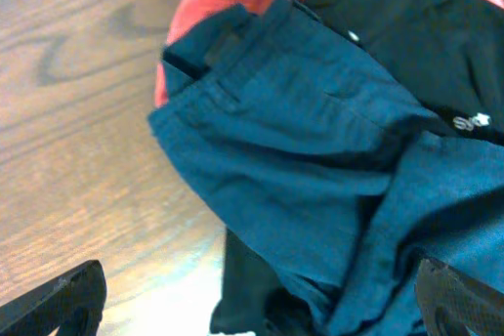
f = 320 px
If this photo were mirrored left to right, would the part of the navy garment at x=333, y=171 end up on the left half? yes
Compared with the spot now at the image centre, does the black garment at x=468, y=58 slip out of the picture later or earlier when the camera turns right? later
